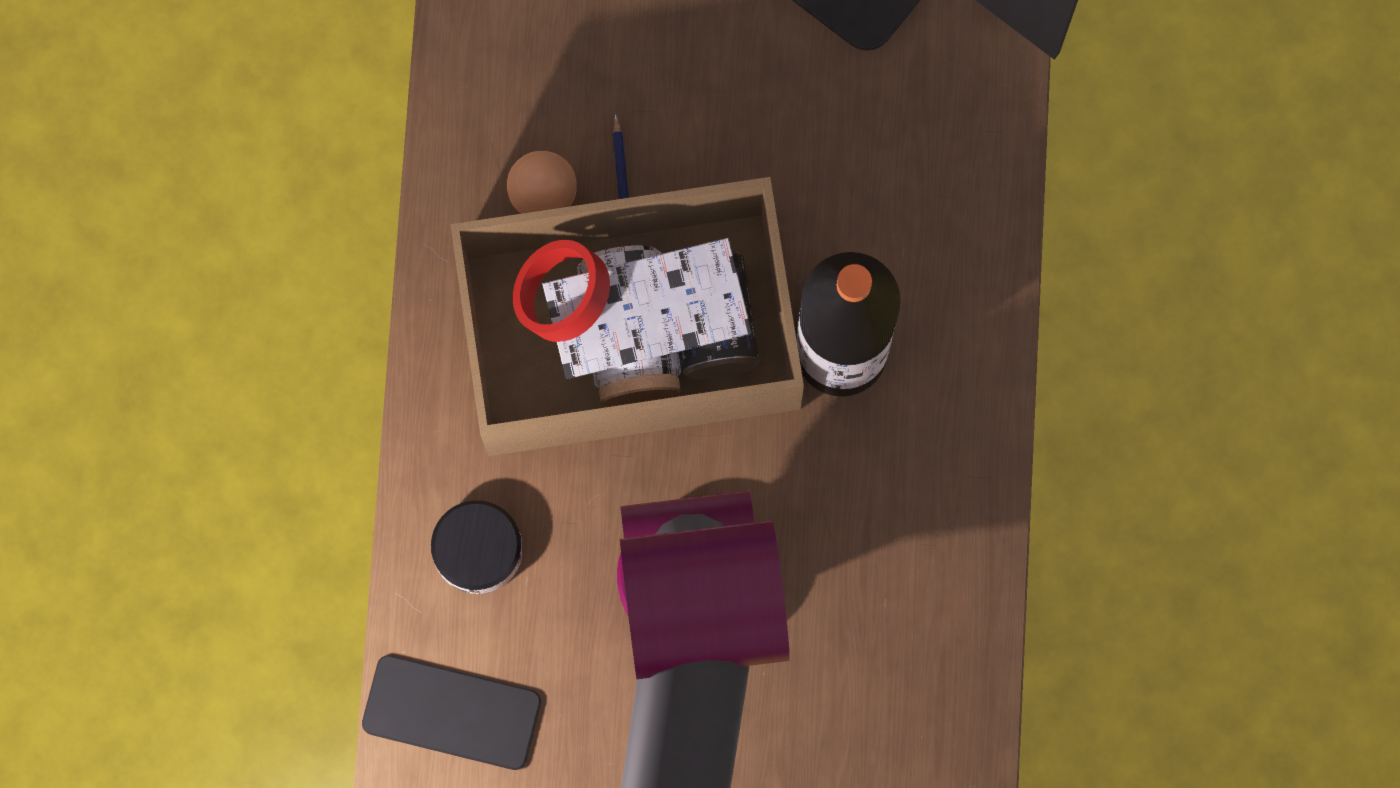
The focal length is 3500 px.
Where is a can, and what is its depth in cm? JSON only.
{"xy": [476, 547], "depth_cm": 327.4}
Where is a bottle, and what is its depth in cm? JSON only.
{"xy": [846, 323], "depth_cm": 307.9}
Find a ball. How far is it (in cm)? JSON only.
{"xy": [541, 182], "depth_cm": 330.6}
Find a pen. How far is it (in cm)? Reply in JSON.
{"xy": [620, 161], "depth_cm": 336.8}
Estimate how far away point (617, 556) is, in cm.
330.7
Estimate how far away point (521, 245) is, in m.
3.34
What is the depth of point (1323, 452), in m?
4.23
